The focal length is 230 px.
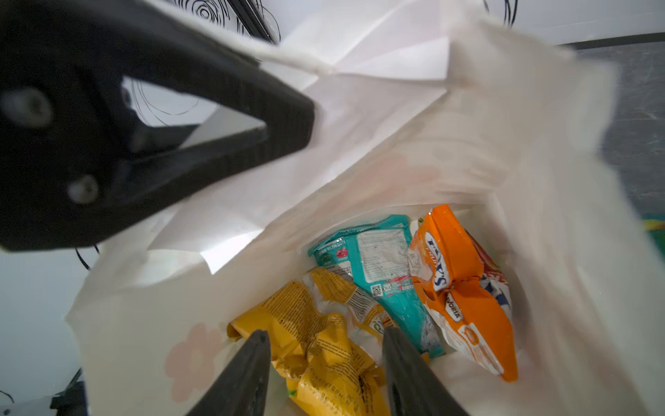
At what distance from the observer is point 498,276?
0.166 m

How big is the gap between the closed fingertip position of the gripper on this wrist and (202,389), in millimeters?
120

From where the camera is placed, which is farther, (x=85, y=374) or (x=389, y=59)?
(x=85, y=374)

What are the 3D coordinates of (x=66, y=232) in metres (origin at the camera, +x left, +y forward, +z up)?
(0.070, 0.063, -0.006)

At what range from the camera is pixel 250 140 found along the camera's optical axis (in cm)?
7.4

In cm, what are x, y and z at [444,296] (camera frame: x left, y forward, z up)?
(-8.7, 17.0, -6.1)

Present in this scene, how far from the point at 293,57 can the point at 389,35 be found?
0.027 metres

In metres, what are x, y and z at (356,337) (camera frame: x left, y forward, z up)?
(-0.028, 0.216, -0.113)

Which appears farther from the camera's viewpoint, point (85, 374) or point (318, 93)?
point (85, 374)

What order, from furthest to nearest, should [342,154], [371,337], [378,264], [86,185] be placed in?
[378,264], [371,337], [342,154], [86,185]

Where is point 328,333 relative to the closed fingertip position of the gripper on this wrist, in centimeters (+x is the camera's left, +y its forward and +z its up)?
(-0.2, 10.5, -5.1)

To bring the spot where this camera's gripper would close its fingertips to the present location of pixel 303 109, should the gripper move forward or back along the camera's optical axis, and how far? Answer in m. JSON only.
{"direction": "back", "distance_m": 0.024}

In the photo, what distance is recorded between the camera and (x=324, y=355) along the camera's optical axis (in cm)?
18.6

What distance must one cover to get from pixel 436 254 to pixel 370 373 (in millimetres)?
109

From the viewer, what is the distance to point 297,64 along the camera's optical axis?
6.6cm

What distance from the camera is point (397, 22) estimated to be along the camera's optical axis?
61mm

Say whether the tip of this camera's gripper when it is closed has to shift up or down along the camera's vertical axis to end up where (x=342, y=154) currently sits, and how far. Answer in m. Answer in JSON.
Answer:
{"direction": "up", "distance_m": 0.071}

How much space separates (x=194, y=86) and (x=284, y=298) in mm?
187

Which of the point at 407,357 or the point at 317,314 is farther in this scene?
the point at 317,314

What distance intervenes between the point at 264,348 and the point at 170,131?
0.267 feet

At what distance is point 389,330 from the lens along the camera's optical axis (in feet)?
0.294

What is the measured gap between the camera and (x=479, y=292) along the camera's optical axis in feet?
0.521

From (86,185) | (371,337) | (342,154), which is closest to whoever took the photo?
(86,185)

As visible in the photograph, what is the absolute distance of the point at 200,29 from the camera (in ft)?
0.193

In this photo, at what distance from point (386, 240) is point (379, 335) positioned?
9.0cm

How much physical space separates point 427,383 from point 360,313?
174 mm

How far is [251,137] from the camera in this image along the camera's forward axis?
74mm
